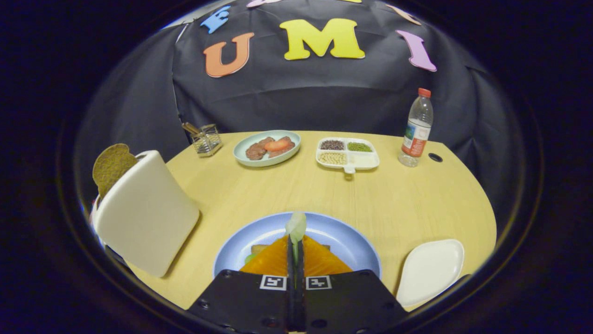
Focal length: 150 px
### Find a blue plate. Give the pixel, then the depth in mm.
(345, 239), 166 millimeters

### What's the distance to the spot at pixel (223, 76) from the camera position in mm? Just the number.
562

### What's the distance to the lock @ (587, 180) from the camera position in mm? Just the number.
Not in this picture.

